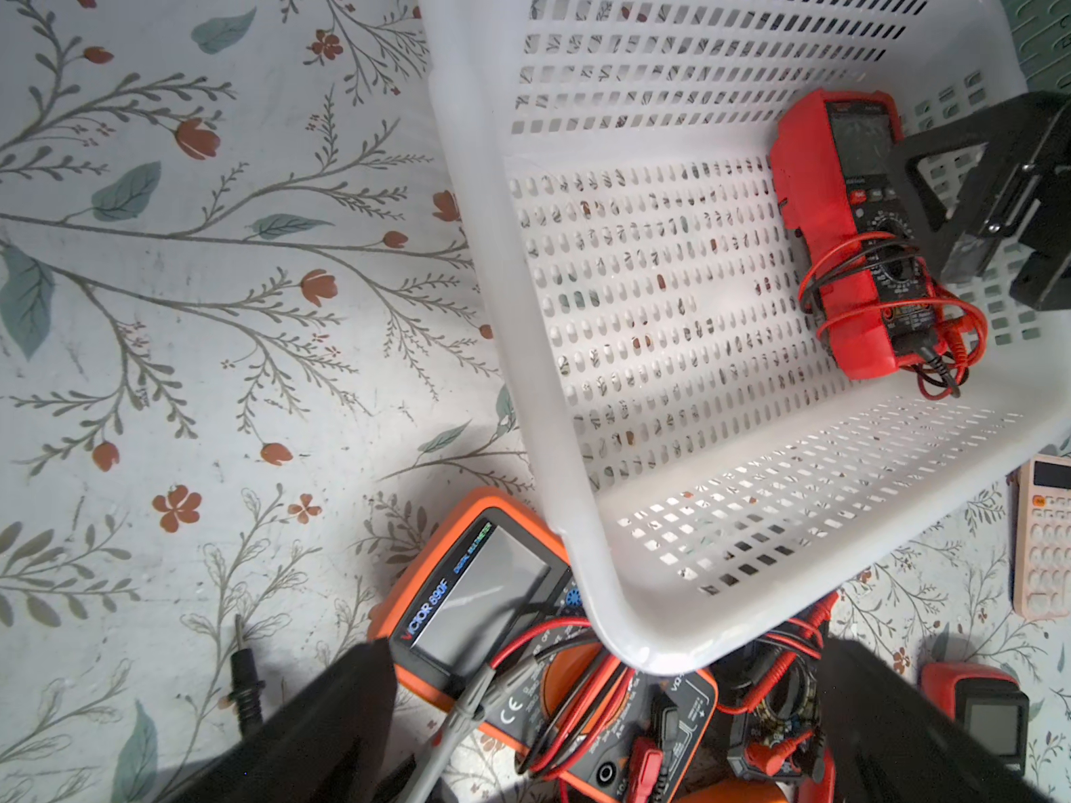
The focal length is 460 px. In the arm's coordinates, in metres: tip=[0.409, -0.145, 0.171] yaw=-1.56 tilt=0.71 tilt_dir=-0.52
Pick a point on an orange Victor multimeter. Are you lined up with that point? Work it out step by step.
Orange Victor multimeter: at (484, 599)
Spot straight below the gripper: (495, 563)
Offset right in the image ≈ -0.004 m
Offset up in the image ≈ -0.014 m
Image right, in the arm's axes = (cos(yaw), sin(yaw)) = (cos(-1.56), sin(-1.56)) = (0.011, -1.000)
Image up, in the arm's axes = (-sin(yaw), cos(yaw)) = (1.000, 0.011)
Move = offset right × image right + offset up × image up = -0.004 × (0.011, -1.000) + (-0.014) × (1.000, 0.011) = (-0.014, 0.004) m
Target = tip + move = (0.409, -0.145) + (-0.014, 0.004) = (0.395, -0.141) m
Distance to move = √((-0.014)² + 0.004²) = 0.015 m
Lined up (within 0.02 m)? 0.015 < 0.02, so yes
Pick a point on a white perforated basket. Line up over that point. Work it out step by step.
White perforated basket: at (655, 626)
Spot straight below the gripper: (495, 563)
Offset right in the image ≈ 0.044 m
Offset up in the image ≈ -0.013 m
Image right, in the arm's axes = (cos(yaw), sin(yaw)) = (cos(-1.56), sin(-1.56)) = (0.011, -1.000)
Image up, in the arm's axes = (-sin(yaw), cos(yaw)) = (1.000, 0.011)
Move = offset right × image right + offset up × image up = 0.044 × (0.011, -1.000) + (-0.013) × (1.000, 0.011) = (-0.013, -0.044) m
Target = tip + move = (0.409, -0.145) + (-0.013, -0.044) = (0.396, -0.189) m
Distance to move = √((-0.013)² + (-0.044)²) = 0.046 m
Already lined up (within 0.02 m)? 0.046 ≥ 0.02, so no
